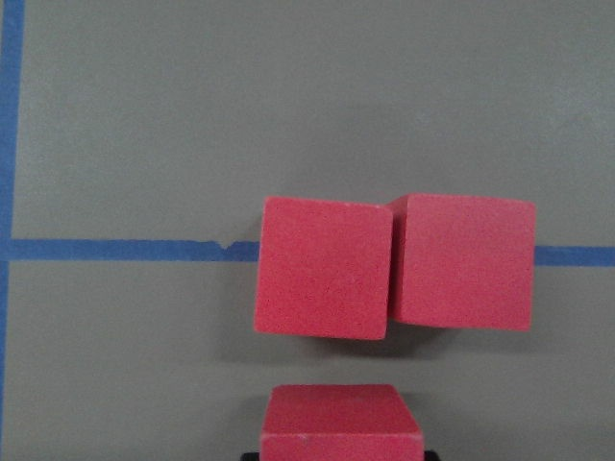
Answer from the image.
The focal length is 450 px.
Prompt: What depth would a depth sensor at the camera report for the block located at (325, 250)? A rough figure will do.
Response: 17 centimeters

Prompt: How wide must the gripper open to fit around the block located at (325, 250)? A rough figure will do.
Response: 5 centimeters

